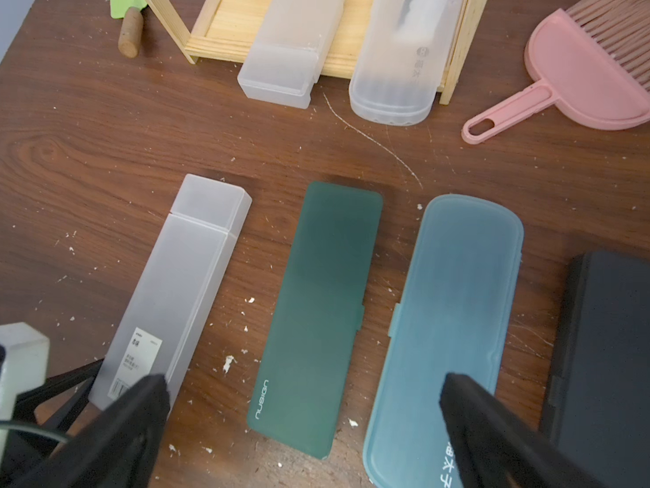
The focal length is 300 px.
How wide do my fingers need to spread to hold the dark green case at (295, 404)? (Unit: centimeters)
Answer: 7.0 cm
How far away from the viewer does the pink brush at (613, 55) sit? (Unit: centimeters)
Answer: 26.6 cm
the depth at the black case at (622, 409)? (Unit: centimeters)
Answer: 19.0 cm
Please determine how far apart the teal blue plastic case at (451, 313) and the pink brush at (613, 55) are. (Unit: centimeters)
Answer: 26.6 cm
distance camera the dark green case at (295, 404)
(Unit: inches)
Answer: 9.2 in
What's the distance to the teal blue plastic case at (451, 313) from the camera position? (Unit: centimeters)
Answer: 23.3 cm
